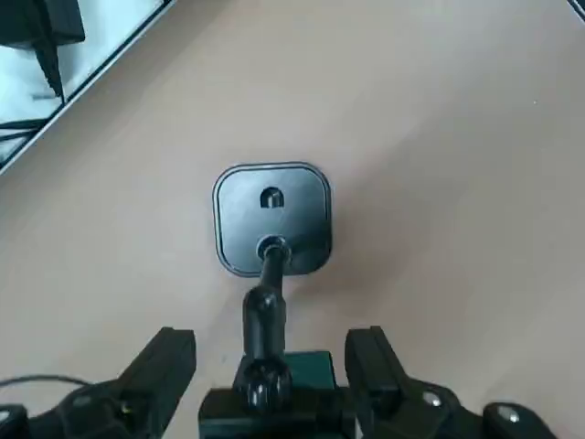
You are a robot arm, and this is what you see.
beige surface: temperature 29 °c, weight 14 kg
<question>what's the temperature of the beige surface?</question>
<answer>29 °c</answer>
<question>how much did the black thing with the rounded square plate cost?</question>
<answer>i can't tell its price from a photo.</answer>
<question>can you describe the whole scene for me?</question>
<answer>a black object with a rounded square plate and a short jointed arm sits in the middle of a plain beige surface. black gripper parts come in from the bottom edge on both sides of it. in the top left corner there's a pale area with a dark edge, holding a black object and some cables.</answer>
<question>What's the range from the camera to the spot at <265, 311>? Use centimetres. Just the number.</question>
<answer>18.2</answer>
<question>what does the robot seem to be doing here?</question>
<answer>handling a black stand or mount</answer>
